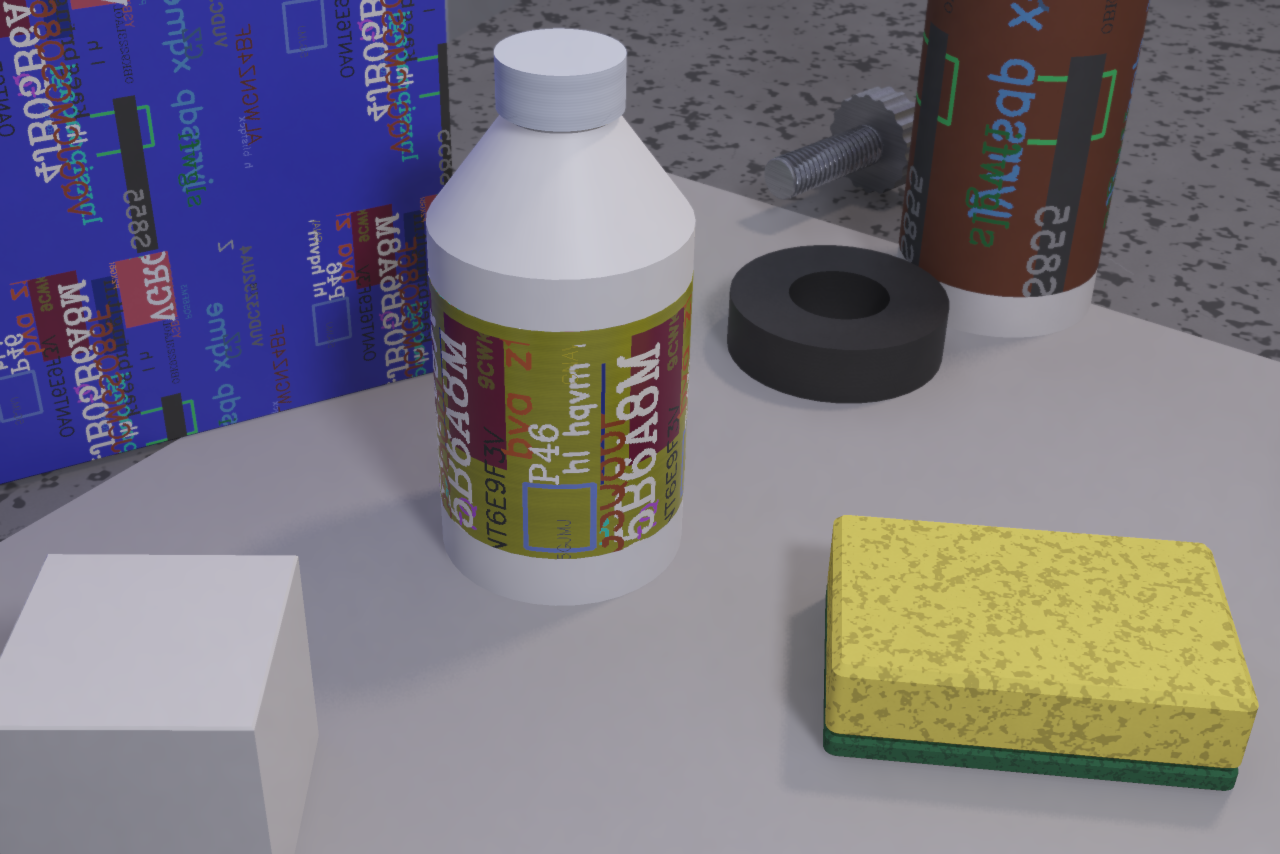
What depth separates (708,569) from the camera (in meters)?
0.433

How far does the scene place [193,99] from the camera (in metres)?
0.430

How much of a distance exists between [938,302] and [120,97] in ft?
0.824

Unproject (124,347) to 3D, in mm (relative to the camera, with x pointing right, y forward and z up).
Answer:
(-143, 456, 22)

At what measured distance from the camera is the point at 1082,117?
0.500 m

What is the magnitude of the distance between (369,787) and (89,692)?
0.247 ft

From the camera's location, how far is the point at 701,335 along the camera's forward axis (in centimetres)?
53.6

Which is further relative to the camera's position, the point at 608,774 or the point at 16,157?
the point at 16,157

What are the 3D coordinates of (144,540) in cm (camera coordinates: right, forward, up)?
(-13.2, 43.8, -3.0)

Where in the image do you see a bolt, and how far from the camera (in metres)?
(852, 148), 0.608 metres

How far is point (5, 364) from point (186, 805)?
0.573 feet

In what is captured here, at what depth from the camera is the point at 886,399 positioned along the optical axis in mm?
505

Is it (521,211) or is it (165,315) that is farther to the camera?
(165,315)

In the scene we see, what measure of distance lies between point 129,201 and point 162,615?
148 mm

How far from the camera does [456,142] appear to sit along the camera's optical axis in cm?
66.6

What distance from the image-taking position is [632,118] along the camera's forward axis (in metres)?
0.691

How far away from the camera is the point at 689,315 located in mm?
402

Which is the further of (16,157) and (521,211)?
(16,157)
